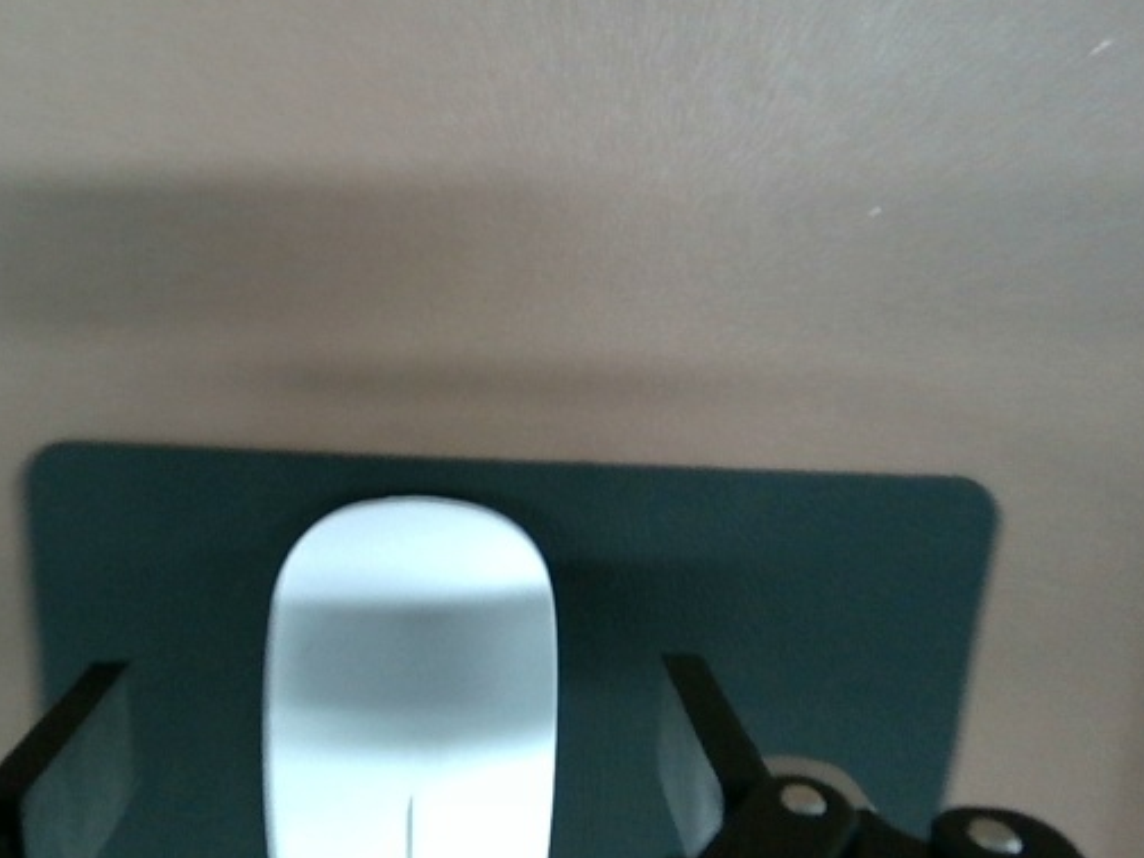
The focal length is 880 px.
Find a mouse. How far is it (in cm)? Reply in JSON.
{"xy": [406, 673], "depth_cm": 17.8}
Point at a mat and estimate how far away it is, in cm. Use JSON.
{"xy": [814, 562], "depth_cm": 19.2}
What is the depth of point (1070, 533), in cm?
19.0
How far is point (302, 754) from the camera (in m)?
0.179
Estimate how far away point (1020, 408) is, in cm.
18.4
